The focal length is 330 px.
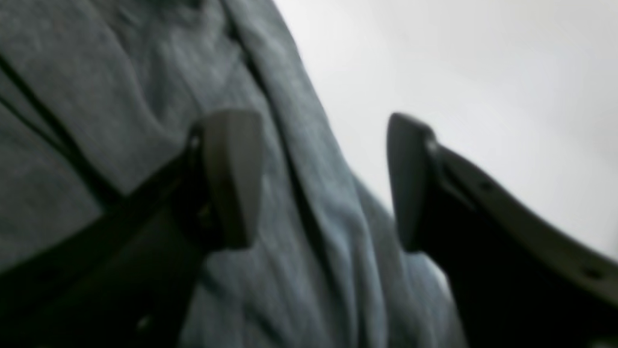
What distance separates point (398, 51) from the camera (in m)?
0.227

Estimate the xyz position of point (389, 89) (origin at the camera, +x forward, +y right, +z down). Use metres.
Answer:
(0.224, 0.056, -0.059)

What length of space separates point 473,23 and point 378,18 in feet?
0.272

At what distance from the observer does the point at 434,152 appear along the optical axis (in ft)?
0.277

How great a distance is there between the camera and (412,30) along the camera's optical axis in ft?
0.761

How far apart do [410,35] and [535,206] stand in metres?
0.164

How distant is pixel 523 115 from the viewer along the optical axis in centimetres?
25.2

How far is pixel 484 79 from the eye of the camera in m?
0.246

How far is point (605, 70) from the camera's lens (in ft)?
0.900

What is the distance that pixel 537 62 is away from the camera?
0.259 m

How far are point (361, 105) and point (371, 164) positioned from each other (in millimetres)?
40

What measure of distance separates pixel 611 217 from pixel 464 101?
170 millimetres

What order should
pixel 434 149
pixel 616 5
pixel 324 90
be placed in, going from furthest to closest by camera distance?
pixel 616 5 → pixel 324 90 → pixel 434 149

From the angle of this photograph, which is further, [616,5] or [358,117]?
[616,5]

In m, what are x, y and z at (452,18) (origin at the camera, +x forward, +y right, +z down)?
(0.242, 0.110, -0.119)

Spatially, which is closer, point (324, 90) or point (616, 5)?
point (324, 90)

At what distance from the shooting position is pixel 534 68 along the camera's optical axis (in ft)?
0.846

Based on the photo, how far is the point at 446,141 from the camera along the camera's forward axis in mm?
233

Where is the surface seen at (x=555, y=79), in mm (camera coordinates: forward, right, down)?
(262, 206, -79)

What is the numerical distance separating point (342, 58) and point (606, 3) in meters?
0.275

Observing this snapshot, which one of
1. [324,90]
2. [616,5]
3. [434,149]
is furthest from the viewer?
[616,5]

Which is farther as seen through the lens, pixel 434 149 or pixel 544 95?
pixel 544 95

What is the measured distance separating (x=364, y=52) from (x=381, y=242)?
0.128 metres
